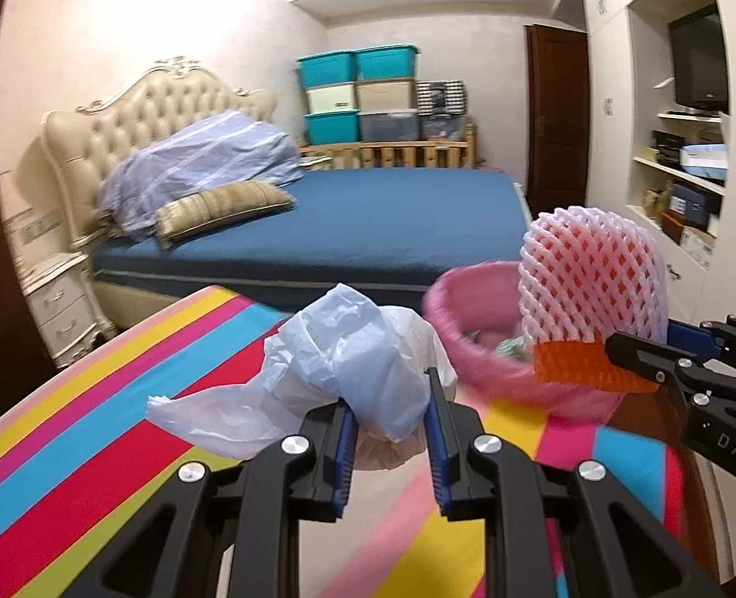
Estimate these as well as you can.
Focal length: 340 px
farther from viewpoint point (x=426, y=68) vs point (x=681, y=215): Point (x=426, y=68)
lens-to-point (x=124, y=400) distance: 0.27 m
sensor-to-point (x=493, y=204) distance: 1.30 m
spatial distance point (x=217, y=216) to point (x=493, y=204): 1.09 m
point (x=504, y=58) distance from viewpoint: 2.94 m
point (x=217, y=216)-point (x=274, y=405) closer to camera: Point (x=274, y=405)
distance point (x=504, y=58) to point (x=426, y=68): 0.93 m
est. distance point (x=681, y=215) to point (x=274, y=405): 1.64 m
